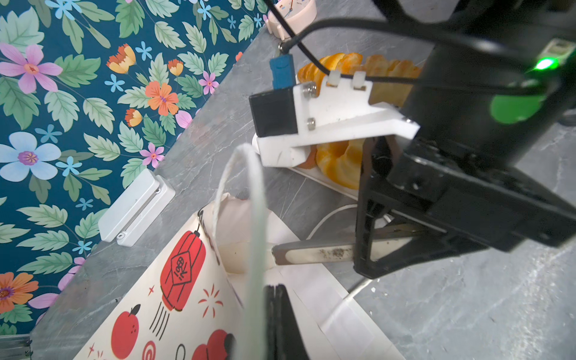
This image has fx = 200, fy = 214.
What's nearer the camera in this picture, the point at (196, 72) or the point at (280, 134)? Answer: point at (280, 134)
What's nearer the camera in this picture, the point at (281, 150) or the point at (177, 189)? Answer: point at (281, 150)
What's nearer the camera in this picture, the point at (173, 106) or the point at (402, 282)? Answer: point at (402, 282)
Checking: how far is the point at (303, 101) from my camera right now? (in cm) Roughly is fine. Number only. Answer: 11
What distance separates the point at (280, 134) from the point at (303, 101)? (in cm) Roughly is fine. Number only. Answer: 2
